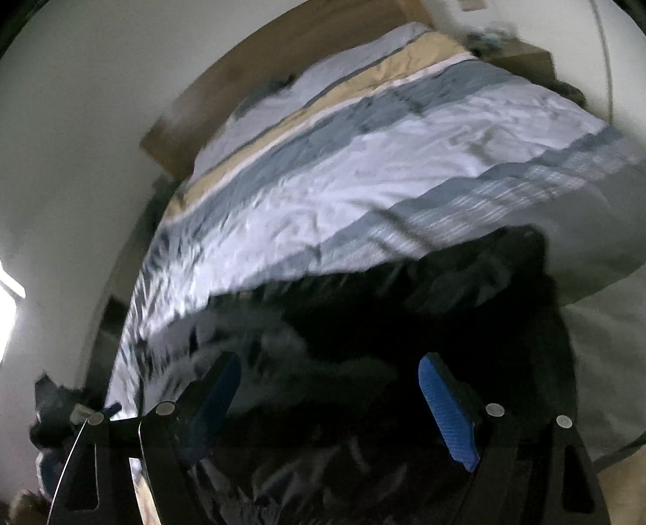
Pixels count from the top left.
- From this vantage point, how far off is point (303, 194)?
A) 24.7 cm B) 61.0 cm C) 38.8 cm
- B) 61.0 cm
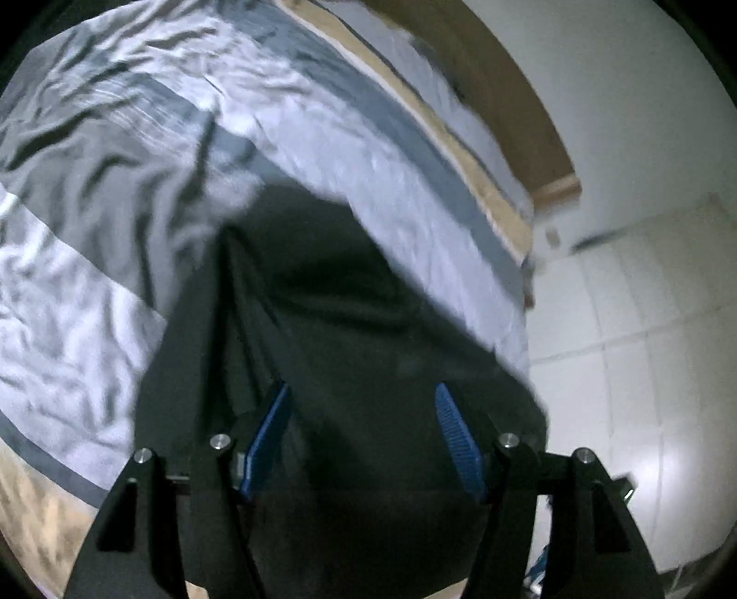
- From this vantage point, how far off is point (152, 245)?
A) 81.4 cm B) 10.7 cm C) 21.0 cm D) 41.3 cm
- C) 21.0 cm
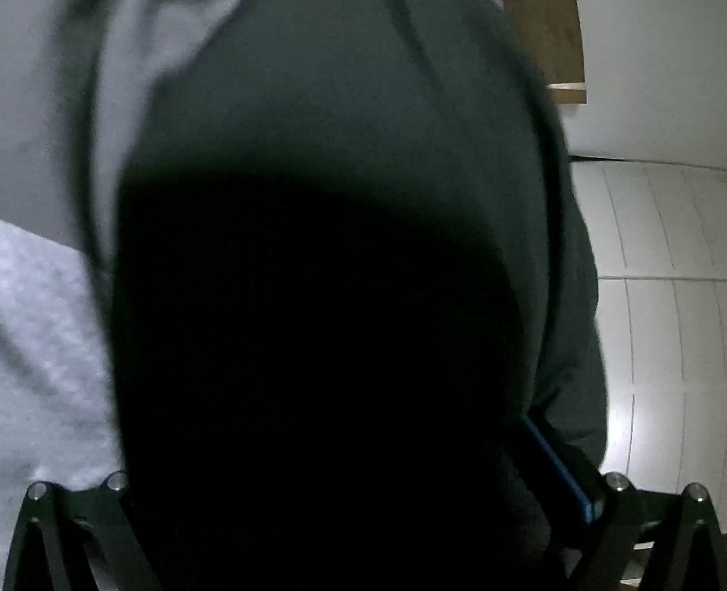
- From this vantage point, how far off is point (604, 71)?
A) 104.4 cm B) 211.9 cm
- A) 104.4 cm
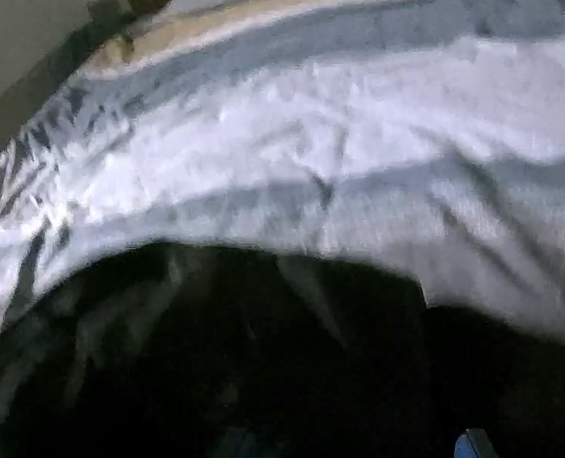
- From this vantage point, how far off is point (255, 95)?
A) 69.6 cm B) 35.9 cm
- A) 69.6 cm
